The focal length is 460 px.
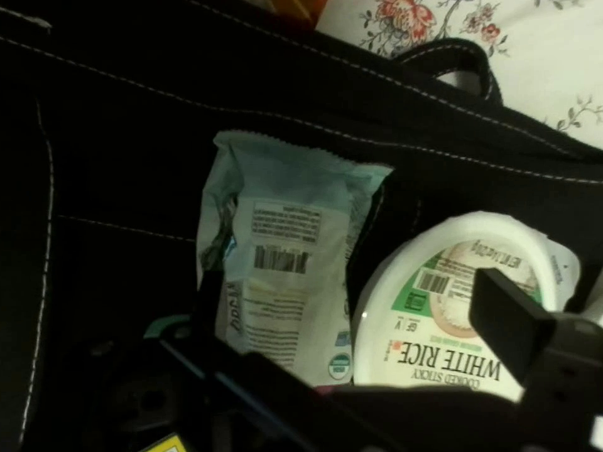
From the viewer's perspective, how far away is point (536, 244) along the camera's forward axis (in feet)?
0.829

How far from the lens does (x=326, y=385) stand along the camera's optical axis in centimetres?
21.3

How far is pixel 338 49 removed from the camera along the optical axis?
227mm

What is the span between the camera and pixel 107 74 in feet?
0.724

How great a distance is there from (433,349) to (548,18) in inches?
7.62

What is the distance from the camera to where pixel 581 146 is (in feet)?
0.904

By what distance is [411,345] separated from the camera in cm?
23.5

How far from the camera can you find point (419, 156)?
0.250m

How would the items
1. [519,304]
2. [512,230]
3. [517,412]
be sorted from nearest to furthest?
1. [517,412]
2. [519,304]
3. [512,230]

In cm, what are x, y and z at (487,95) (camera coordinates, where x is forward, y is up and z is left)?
(25.4, 7.0, -9.8)

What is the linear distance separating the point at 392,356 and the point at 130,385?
155 mm

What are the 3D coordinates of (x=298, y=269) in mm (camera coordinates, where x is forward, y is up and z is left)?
(202, -19, 2)

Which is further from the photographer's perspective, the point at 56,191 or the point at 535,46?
the point at 535,46

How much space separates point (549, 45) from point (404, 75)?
0.323 ft

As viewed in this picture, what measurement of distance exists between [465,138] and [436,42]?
0.053 m

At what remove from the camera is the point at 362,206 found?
231 millimetres

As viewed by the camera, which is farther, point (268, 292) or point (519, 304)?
point (268, 292)

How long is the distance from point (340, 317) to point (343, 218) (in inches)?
1.81

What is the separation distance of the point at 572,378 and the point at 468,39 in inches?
8.69

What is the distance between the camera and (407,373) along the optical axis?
0.237m

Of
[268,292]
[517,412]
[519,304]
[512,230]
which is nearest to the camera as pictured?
[517,412]

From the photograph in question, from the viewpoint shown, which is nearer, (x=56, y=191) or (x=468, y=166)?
(x=56, y=191)

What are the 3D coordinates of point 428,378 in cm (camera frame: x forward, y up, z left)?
(24.1, -7.8, -6.4)
